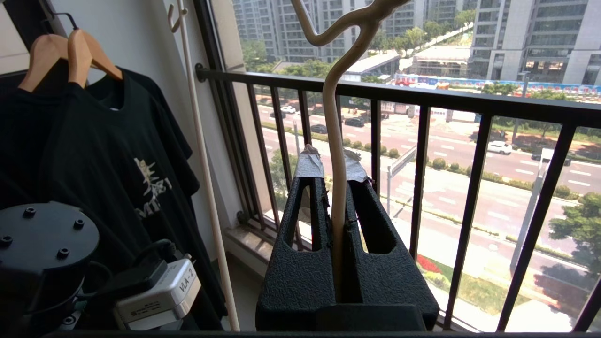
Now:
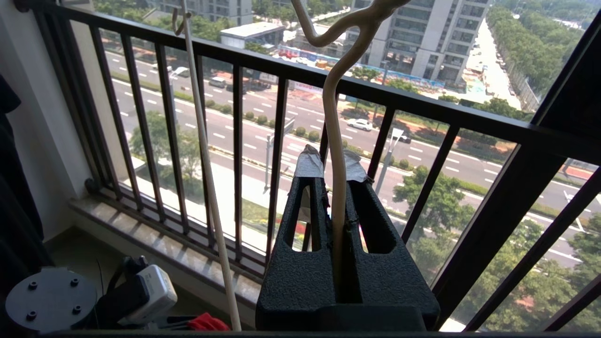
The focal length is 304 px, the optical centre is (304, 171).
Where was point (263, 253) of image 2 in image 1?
hidden
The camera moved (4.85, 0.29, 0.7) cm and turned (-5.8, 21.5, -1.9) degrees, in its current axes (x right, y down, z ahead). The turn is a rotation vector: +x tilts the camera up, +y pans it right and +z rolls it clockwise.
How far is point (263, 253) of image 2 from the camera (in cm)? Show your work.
Match in image 1: hidden, so can't triangulate
Depth ~ 118.5 cm
